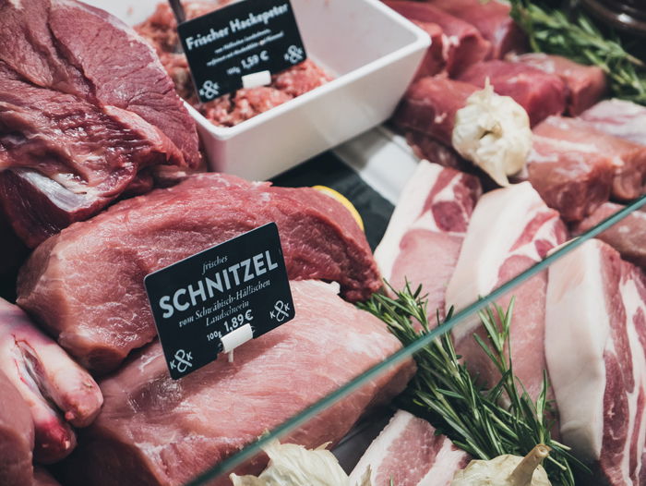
* **the raw meat cut @ (170, 235) depth (meters):** 0.552
* **the stacked meat slice @ (499, 261) distance to camera (meters):** 0.646
* **farther of the black price sign @ (220, 298) and the lemon slice @ (342, 201):** lemon slice
